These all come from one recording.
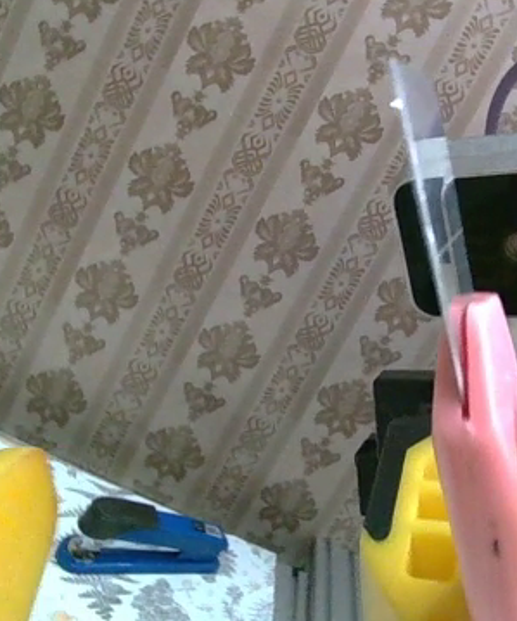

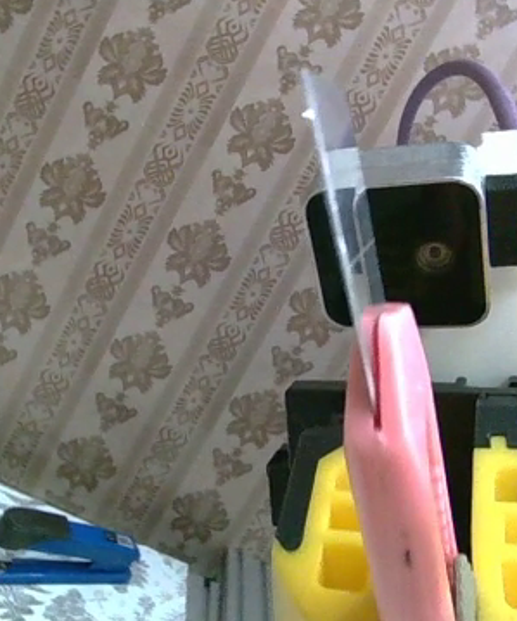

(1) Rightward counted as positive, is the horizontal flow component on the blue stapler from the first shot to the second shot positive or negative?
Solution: negative
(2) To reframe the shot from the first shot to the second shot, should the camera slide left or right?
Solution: right
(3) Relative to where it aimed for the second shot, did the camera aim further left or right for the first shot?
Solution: left
